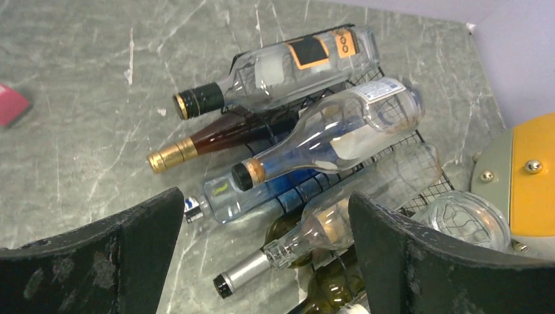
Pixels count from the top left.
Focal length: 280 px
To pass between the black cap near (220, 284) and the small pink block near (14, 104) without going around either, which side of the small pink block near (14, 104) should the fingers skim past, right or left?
Right
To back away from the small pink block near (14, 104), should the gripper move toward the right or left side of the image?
Right
